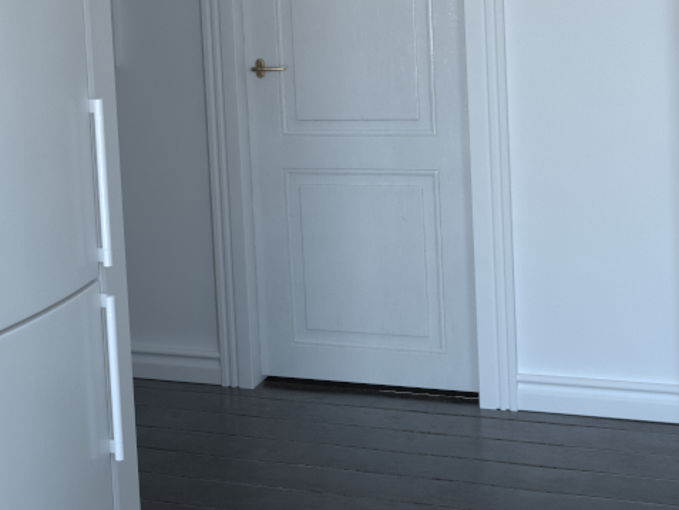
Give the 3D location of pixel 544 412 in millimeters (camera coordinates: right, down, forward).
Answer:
(652, 493, 4234)

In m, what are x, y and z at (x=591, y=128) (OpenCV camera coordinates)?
(0.79, -0.40, 3.99)

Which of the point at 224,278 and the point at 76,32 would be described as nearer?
the point at 76,32

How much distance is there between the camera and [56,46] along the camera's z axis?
2.47 meters

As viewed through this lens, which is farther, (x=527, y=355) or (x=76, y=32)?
(x=527, y=355)

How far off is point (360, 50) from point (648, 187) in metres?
1.02

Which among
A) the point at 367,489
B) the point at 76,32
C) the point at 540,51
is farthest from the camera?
the point at 540,51

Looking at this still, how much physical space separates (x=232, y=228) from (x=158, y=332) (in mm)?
517

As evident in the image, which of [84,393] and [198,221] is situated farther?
[198,221]

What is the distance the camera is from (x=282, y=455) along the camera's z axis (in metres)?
3.93

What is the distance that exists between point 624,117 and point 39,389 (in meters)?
2.20

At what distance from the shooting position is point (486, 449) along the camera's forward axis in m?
3.94

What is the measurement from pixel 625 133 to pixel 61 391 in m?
2.12

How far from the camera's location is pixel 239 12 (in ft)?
14.0

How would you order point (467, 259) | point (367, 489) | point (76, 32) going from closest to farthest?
point (76, 32)
point (367, 489)
point (467, 259)

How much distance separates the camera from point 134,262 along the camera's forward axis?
460 centimetres

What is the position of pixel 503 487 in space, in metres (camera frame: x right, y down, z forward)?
(0.45, 0.63, 3.67)

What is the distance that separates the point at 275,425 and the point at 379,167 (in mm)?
914

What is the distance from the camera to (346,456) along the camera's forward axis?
391cm

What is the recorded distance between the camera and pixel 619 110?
13.0 feet

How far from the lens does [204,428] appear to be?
417 cm

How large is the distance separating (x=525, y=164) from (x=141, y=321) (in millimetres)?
1528

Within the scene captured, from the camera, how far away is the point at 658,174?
3.97 meters
